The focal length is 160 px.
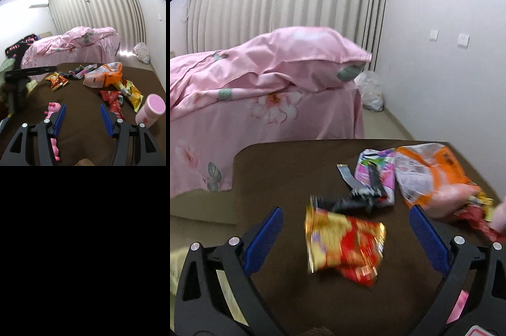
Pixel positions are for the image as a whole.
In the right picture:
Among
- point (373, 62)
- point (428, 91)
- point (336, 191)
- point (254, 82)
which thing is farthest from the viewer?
point (373, 62)

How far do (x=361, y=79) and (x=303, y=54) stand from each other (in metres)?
1.556

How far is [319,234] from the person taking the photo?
13.0 cm

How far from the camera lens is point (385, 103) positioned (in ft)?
5.356

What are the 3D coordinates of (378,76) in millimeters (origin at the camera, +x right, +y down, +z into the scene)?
(497, -1146, 1698)

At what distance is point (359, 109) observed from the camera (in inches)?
14.66

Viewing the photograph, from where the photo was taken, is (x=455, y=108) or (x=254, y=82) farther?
(x=455, y=108)

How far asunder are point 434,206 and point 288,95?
1.005 feet

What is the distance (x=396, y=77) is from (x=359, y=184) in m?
1.567

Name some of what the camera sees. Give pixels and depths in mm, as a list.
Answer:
- red-gold snack packet (345, 245): 127 mm
- orange bag (430, 176): 226 mm
- brown table (285, 176): 210 mm

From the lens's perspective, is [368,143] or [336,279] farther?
[368,143]

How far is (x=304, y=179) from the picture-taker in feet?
0.691

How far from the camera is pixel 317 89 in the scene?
27.3cm

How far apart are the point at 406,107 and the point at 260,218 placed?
1.460 metres

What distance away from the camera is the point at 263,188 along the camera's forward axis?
189 mm

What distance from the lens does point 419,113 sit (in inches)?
43.93

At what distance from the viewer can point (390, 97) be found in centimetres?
151.7

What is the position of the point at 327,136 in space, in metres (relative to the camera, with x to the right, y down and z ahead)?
(-0.023, -0.067, 0.330)
